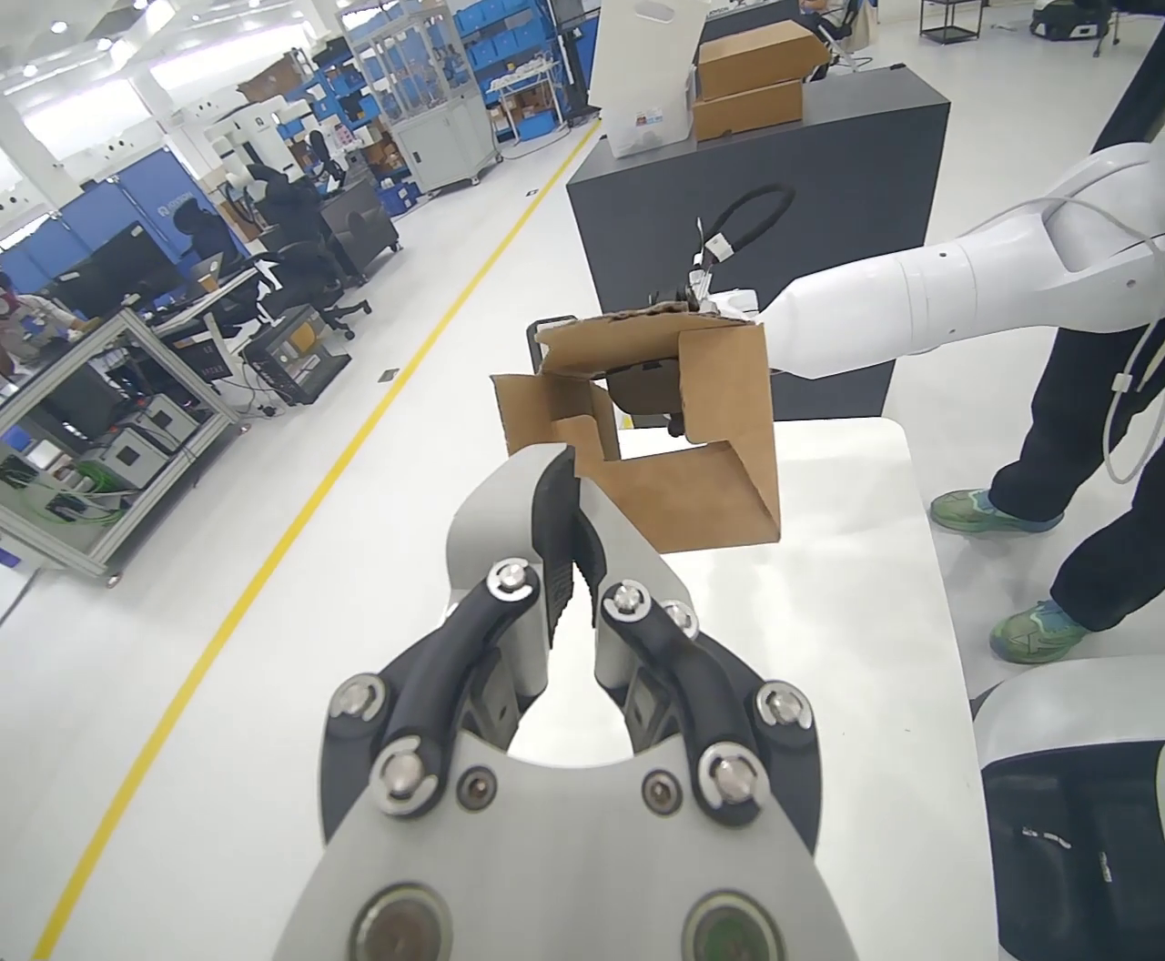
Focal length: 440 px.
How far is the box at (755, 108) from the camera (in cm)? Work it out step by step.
Actual size: about 20.6 cm
Edges: (693, 121), (801, 100)
Apparent size = sqrt((801 - 693)^2 + (121 - 100)^2) = 110 px
Depth = focal length * actual size / apparent size = 440 * 20.6 / 110 = 82.4 cm
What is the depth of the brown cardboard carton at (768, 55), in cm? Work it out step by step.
Actual size: about 22.6 cm
Edges: (697, 71), (823, 43)
Apparent size = sqrt((823 - 697)^2 + (71 - 43)^2) = 129 px
Depth = focal length * actual size / apparent size = 440 * 22.6 / 129 = 77.1 cm
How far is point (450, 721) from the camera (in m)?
0.07
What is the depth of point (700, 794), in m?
0.06
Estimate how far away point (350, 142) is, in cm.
577.9
